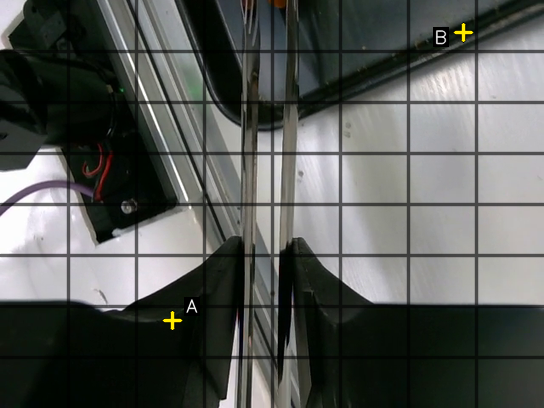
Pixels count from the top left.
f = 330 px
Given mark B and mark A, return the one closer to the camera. Looks like mark A.
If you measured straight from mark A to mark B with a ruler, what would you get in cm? Around 17.7 centimeters, point to point.
